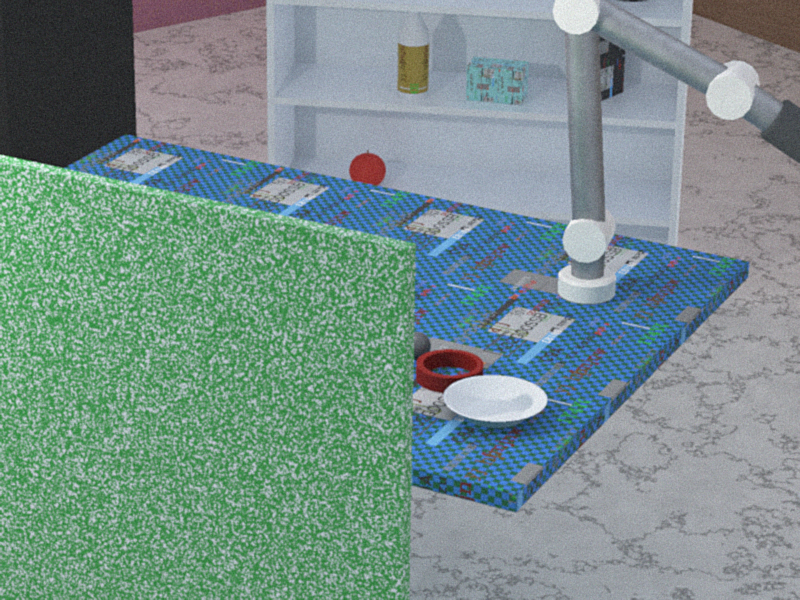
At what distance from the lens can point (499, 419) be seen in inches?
133.07

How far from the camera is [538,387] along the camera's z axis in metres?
3.426

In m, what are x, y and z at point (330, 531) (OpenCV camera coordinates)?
(-0.082, 0.272, 2.917)

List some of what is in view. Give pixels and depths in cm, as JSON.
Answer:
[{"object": "plate", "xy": [495, 400], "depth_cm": 343.3}]

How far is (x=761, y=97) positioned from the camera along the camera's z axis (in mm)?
3545

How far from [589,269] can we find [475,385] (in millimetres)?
377

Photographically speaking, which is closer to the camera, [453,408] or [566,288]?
[453,408]

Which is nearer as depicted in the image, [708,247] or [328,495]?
[328,495]

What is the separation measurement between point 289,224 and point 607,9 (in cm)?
95.2

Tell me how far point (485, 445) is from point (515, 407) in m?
0.115

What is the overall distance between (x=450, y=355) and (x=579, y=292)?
29.7 cm

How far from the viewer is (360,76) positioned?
5.337 metres

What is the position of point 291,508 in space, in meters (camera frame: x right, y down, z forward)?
(-0.128, 0.246, 2.932)

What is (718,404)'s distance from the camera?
16.181ft

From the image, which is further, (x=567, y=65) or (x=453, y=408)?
(x=567, y=65)

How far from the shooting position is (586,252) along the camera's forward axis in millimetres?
3711

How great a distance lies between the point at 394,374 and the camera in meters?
2.792

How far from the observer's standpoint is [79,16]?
15.236 ft
